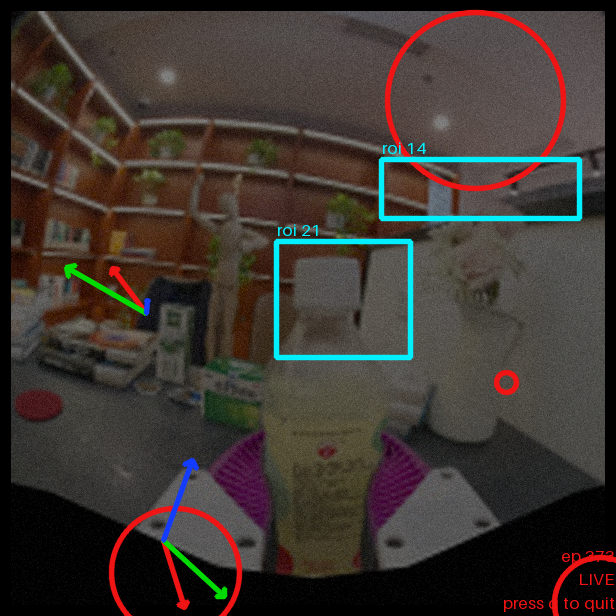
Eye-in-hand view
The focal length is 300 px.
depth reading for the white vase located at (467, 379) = 0.37 meters
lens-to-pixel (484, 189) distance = 2.35 meters
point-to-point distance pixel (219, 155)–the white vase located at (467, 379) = 2.62 meters
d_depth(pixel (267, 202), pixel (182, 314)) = 1.96 meters
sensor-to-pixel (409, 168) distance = 2.51 meters
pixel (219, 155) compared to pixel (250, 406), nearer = Pixel (250, 406)
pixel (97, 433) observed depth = 0.26 meters
